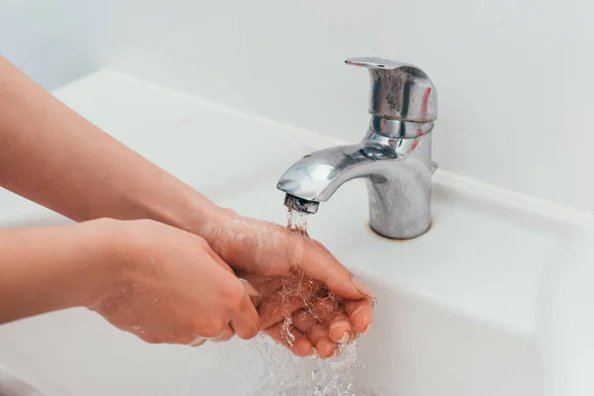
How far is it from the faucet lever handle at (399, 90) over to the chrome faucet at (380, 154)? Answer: 6.3 centimetres
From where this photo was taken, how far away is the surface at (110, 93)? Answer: 124.2 centimetres
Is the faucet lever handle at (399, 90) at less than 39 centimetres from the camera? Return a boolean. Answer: false
